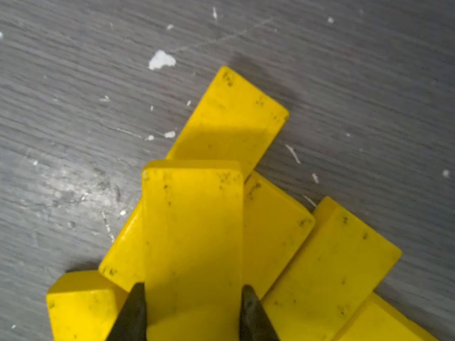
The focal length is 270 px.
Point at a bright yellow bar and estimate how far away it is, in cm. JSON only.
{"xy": [190, 192], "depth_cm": 7.4}
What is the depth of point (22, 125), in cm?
11.3
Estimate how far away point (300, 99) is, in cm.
10.5
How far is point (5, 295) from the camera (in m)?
0.124
